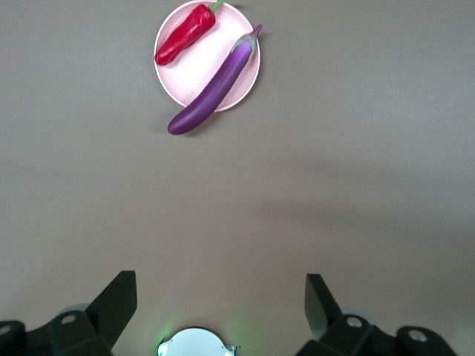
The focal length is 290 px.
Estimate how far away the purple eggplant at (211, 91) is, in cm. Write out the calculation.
True size ≈ 22.3 cm
Endpoints: (177, 134), (256, 37)
Size in the image = sqrt((256 - 177)^2 + (134 - 37)^2) = 125 px
Distance = focal length * true size / size in the image = 290 * 22.3 / 125 = 51.7 cm
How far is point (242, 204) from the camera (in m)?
0.62
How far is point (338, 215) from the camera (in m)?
0.63
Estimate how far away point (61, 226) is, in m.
0.64
